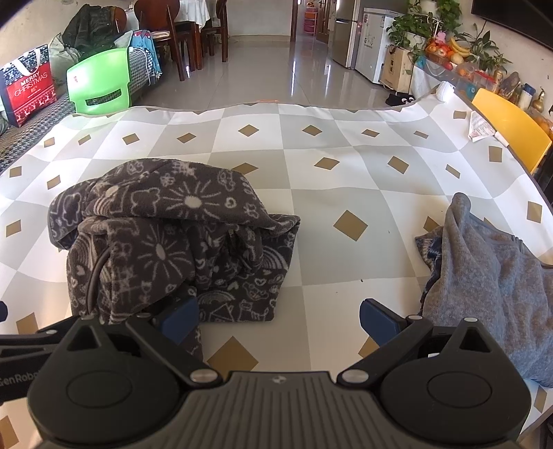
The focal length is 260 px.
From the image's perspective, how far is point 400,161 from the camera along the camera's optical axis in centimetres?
53.1

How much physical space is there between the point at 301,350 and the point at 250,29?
15.456ft

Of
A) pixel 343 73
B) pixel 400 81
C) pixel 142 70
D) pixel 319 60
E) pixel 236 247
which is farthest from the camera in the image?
pixel 319 60

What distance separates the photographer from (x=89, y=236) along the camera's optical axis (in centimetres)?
22.5

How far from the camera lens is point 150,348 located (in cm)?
6.3

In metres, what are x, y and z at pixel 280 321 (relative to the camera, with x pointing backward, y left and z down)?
(-0.294, -0.003, 0.095)

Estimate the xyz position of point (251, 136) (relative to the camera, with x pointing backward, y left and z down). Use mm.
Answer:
(-620, 70, -265)

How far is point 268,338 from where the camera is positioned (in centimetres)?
28.0

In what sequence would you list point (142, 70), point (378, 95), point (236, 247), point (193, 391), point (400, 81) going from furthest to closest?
point (378, 95), point (400, 81), point (142, 70), point (236, 247), point (193, 391)

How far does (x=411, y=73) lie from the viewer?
4.744 feet

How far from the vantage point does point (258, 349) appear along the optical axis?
27.2cm

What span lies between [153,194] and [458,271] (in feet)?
1.21

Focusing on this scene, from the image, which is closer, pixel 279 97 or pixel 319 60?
pixel 279 97

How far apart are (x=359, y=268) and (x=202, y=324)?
21.7 cm

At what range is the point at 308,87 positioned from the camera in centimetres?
176.4

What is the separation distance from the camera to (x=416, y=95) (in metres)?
1.50

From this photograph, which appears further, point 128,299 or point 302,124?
point 302,124

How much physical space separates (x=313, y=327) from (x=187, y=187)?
209mm

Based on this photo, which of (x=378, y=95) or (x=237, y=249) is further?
(x=378, y=95)

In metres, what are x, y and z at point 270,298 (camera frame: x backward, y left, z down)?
(-0.295, 0.010, 0.068)

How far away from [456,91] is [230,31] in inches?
165.45

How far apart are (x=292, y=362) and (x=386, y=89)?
7.521ft

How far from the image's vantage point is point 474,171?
532 mm
